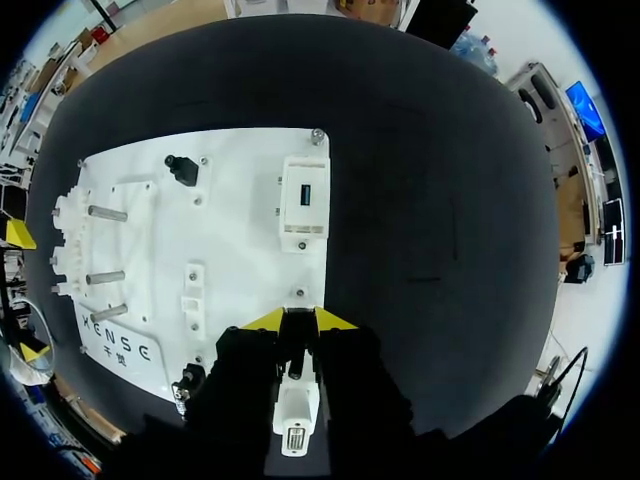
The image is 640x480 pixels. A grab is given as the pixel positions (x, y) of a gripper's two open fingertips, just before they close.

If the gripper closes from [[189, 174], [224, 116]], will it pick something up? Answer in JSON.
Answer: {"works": false, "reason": "finger_hits_object"}

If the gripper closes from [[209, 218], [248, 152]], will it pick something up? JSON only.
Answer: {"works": false, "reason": "misses"}

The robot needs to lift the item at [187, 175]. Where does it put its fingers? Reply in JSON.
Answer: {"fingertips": [[191, 212], [198, 142]]}

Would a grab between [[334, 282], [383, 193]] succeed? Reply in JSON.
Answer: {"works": false, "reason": "misses"}

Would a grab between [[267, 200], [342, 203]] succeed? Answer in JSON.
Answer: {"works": true}

